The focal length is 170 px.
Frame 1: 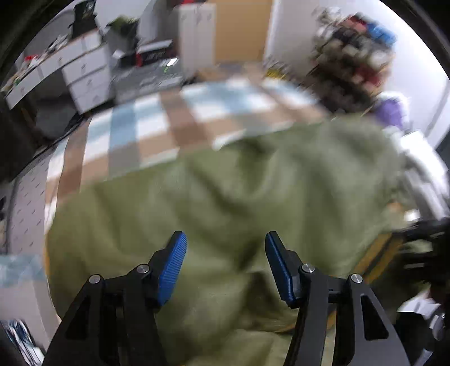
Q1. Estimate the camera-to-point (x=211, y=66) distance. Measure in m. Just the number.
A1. 1.097

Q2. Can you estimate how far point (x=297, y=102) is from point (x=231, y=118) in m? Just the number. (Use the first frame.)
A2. 0.171

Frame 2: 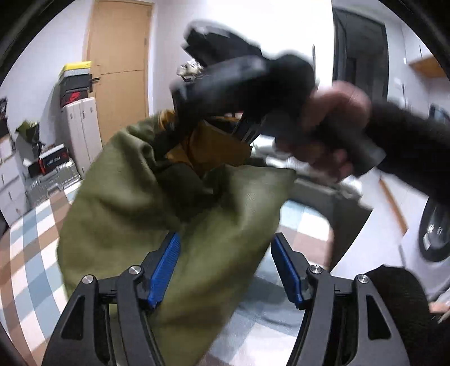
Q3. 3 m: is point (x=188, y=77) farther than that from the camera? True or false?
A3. False.

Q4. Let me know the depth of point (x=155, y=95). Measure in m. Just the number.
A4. 1.839

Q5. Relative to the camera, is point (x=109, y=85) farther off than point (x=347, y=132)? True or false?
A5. True.

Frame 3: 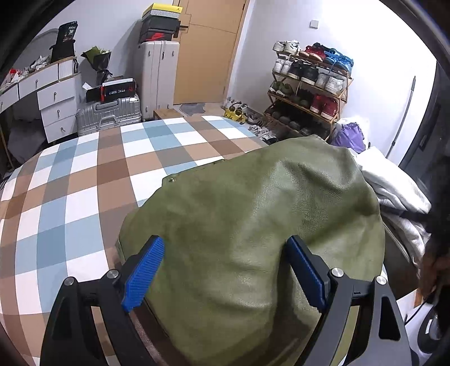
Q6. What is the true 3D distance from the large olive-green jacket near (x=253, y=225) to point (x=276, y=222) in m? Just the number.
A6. 0.017

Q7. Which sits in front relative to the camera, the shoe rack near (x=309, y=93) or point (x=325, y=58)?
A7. point (x=325, y=58)

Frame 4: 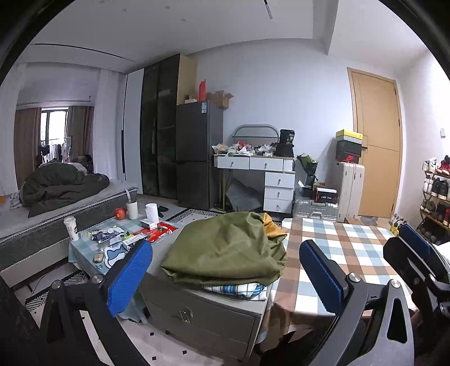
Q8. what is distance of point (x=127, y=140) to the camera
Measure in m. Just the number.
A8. 2.327

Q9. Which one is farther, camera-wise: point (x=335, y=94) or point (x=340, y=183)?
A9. point (x=335, y=94)

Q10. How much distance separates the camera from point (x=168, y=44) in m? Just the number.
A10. 1.745

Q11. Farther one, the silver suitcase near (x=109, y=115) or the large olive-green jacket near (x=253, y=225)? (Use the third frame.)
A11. silver suitcase

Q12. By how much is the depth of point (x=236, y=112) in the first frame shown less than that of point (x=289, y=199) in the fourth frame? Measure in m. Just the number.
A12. 1.339

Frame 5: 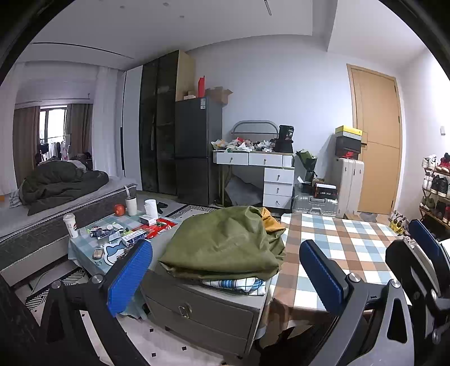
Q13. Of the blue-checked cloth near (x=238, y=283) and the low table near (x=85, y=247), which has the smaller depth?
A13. blue-checked cloth

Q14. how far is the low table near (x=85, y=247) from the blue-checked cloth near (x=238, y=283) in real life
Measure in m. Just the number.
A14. 0.566

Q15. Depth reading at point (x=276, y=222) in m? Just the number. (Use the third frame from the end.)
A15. 0.110

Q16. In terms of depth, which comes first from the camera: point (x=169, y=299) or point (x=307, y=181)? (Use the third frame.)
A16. point (x=169, y=299)

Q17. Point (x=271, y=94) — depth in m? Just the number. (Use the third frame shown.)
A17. 1.298

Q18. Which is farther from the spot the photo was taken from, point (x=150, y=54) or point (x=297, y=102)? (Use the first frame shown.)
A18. point (x=150, y=54)

